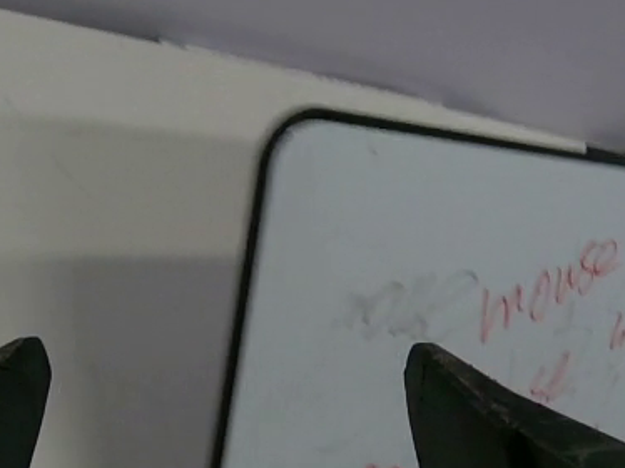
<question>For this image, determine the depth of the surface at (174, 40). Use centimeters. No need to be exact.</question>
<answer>The surface at (174, 40) sits about 50 centimeters away.</answer>
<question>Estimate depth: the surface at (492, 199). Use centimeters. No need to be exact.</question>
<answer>I'd say 34 centimeters.</answer>
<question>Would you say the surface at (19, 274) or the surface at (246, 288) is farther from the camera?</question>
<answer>The surface at (19, 274) is deeper.</answer>
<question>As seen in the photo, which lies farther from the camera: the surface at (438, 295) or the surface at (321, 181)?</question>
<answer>Probably the surface at (438, 295).</answer>
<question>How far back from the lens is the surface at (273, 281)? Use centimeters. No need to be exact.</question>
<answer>About 27 centimeters from the camera.</answer>
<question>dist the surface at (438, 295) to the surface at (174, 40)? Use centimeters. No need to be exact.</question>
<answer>Approximately 29 centimeters.</answer>
